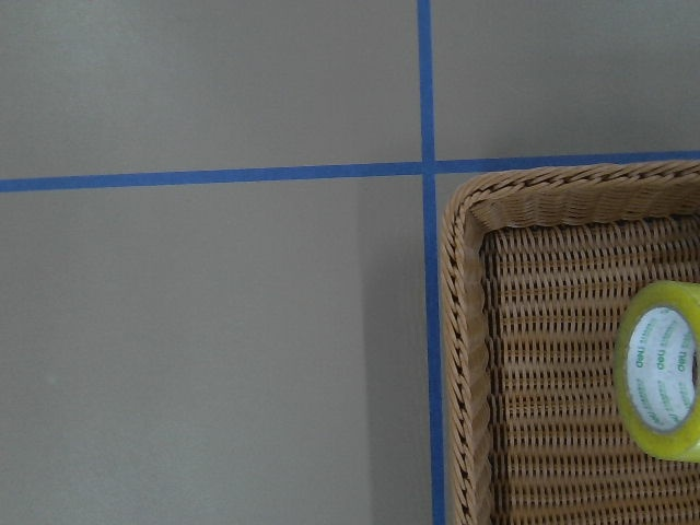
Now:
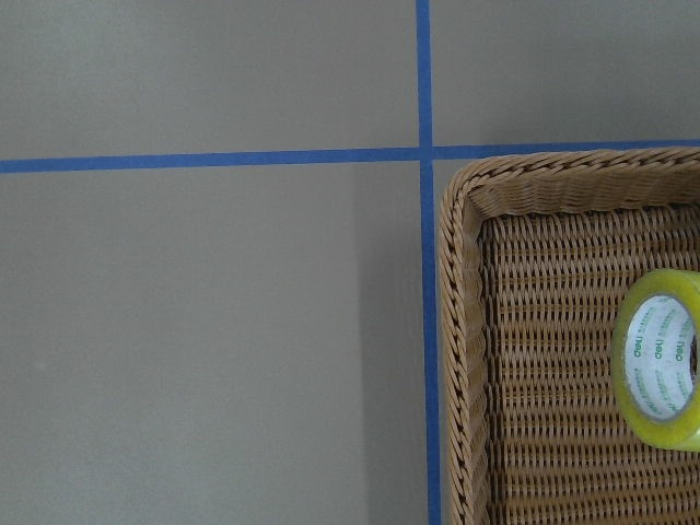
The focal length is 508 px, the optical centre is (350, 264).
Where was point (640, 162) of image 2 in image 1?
[640, 175]
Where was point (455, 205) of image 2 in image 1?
[457, 219]
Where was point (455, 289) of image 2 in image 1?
[457, 302]
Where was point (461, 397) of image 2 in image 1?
[463, 409]
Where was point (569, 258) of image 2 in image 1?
[571, 270]
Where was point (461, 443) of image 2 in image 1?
[463, 454]
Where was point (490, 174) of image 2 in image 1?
[491, 189]
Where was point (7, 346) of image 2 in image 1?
[19, 359]
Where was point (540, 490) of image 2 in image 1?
[544, 500]
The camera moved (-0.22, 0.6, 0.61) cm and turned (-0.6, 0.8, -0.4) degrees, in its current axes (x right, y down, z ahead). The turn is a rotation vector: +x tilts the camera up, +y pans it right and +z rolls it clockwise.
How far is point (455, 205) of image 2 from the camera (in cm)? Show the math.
In image 1: (457, 219)
Lens distortion: small
Without the rotation = (457, 219) rotated by (0.6, -0.8, 0.4) degrees = (450, 214)
Disparity in y = 214 - 205 = 9 px, too small to triangulate
Estimated depth ~ 32.5 cm
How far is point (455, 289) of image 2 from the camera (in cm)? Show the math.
In image 1: (457, 302)
Lens distortion: small
Without the rotation = (457, 302) rotated by (0.6, -0.8, 0.4) degrees = (449, 297)
Disparity in y = 297 - 289 = 8 px, too small to triangulate
Estimated depth ~ 32.9 cm
